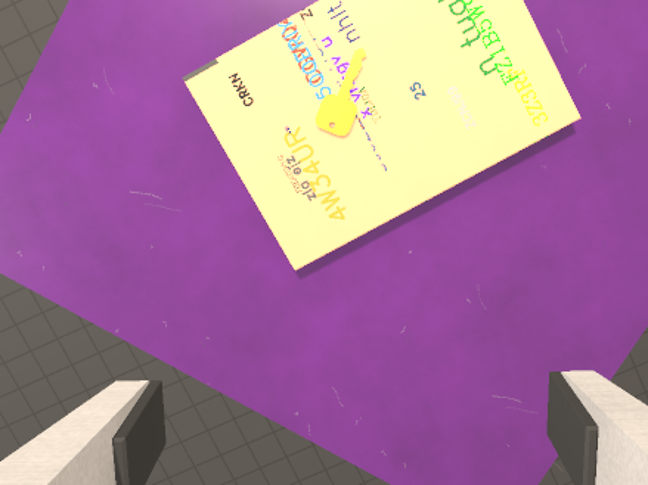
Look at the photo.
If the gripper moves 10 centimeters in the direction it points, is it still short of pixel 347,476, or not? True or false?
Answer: True
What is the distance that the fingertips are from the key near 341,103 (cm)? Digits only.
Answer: 26.6
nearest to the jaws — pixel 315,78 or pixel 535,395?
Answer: pixel 315,78
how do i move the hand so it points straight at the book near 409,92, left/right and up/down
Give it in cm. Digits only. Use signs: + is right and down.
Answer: 3.5, -5.3
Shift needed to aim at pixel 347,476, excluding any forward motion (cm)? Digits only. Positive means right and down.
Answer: -0.6, 22.6
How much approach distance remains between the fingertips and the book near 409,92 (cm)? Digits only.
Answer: 26.4
